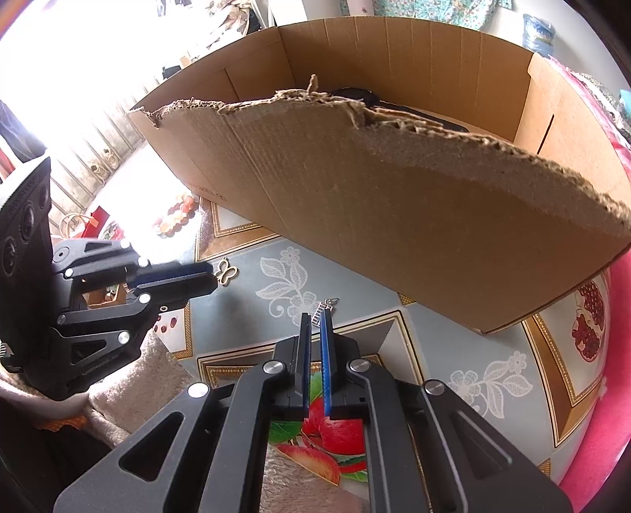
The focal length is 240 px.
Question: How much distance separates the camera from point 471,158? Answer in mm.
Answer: Estimated at 41 millimetres.

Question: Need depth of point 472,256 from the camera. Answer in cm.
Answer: The camera is 6.7 centimetres from point 472,256.

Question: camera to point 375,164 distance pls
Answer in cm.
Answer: 6.1 centimetres from the camera.

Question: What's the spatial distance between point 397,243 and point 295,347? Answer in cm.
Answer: That's roughly 5.8 centimetres.

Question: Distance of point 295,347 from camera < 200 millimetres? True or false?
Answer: true

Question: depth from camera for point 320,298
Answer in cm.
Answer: Estimated at 14.5 centimetres.

